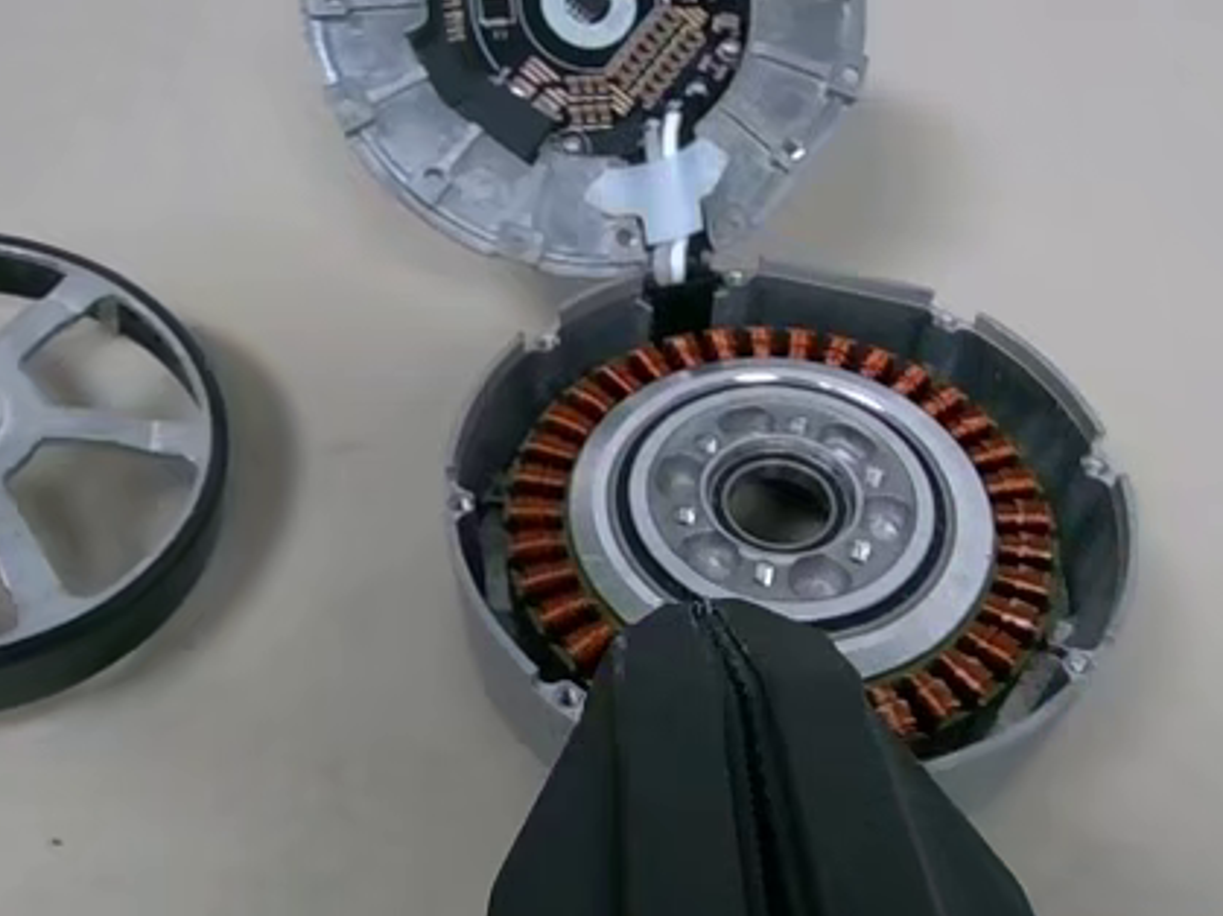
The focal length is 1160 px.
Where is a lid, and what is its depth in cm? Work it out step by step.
Position in the image: (588, 21)
Edges: (313, 45), (862, 45)
Apparent size = 862 - 313 = 549 px
True size: about 9.0 cm
Depth = focal length * true size / apparent size = 1160 * 9.0 / 549 = 19.0 cm
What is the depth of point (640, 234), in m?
0.185
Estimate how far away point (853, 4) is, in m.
0.192
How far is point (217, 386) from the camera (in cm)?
18.7
